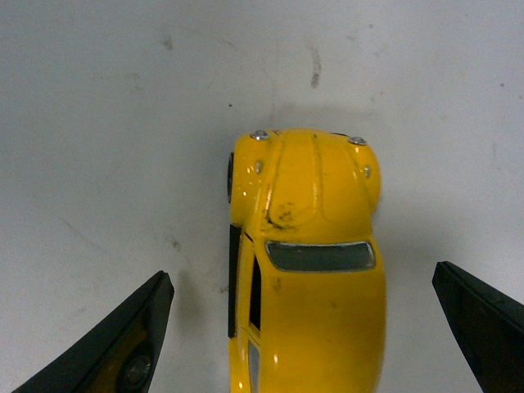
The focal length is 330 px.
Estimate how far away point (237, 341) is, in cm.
9.6
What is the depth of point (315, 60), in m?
0.127
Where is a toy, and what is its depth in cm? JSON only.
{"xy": [310, 271], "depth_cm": 8.1}
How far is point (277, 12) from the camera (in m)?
0.124
